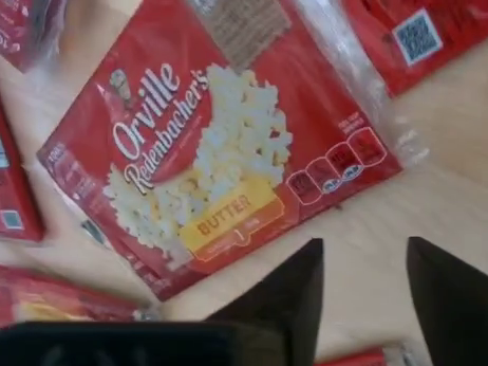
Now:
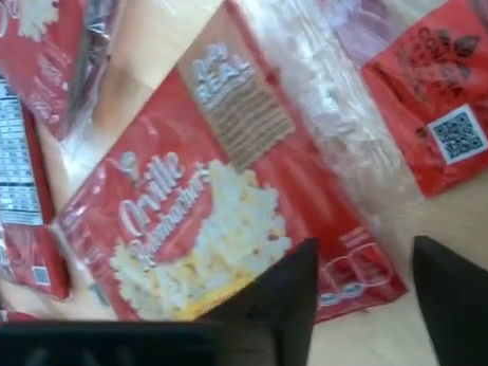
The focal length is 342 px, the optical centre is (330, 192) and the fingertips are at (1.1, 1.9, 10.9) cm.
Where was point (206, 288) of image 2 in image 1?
[209, 200]
